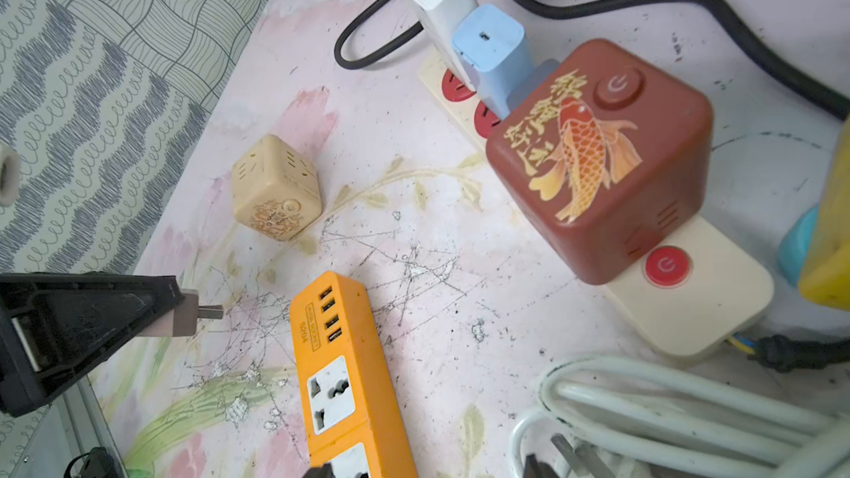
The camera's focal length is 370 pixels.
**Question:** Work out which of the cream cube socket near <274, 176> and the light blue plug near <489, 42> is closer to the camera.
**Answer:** light blue plug

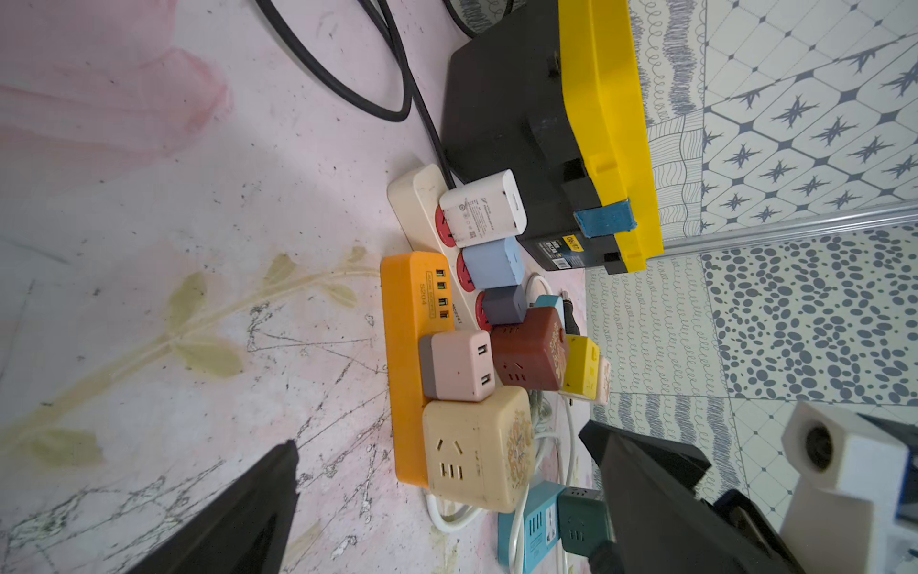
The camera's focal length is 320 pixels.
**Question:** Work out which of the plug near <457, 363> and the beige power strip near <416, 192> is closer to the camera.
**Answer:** plug

